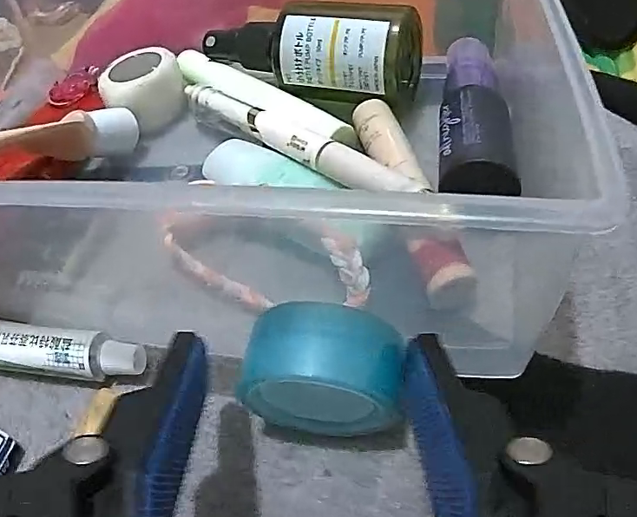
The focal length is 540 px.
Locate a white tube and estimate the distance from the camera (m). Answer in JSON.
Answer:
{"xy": [43, 346], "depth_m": 0.152}

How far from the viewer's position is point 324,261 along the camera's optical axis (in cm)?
10.2

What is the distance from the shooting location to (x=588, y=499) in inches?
2.66

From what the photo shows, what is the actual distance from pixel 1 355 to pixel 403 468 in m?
0.131

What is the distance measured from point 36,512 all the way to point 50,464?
0.011 m

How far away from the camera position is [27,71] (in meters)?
0.252

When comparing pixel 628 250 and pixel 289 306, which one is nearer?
pixel 289 306

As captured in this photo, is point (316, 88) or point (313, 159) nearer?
point (313, 159)

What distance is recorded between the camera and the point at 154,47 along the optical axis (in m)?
0.244

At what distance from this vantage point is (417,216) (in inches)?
3.40

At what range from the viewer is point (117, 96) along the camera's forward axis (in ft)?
0.693

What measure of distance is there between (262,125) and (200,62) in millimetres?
64

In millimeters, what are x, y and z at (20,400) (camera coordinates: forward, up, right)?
(156, -49, -99)

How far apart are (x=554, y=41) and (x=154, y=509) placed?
0.418 ft

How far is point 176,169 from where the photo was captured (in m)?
0.210

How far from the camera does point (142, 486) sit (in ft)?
0.245

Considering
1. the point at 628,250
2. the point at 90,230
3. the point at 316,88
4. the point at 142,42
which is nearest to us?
the point at 90,230

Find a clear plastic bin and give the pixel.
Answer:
(588, 212)

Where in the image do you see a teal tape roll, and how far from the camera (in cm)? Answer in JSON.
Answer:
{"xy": [323, 368], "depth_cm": 11.2}

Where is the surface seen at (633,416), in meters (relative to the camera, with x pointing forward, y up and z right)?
(0.126, -0.045, 0.087)
